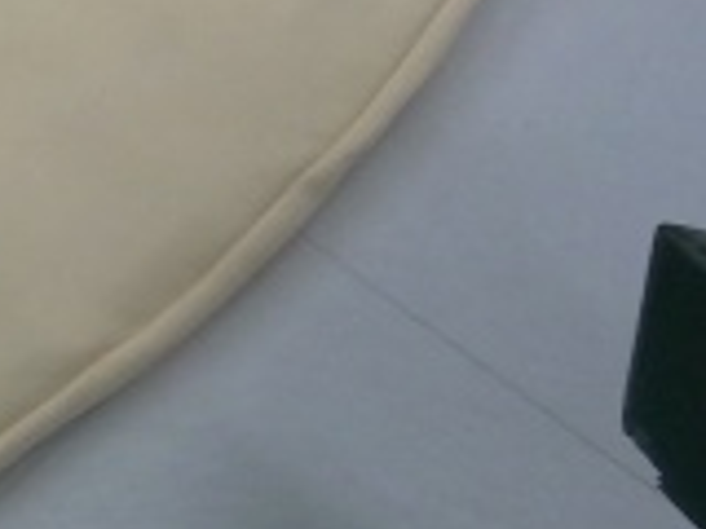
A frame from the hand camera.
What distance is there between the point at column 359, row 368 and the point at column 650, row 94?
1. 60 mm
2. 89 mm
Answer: 2
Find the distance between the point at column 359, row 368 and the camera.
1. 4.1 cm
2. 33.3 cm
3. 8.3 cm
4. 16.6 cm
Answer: 4
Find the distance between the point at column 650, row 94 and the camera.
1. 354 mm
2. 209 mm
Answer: 2
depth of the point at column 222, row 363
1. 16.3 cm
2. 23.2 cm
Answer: 1
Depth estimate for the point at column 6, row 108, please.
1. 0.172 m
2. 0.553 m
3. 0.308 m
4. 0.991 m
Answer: 1
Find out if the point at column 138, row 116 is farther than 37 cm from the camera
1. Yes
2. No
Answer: 2
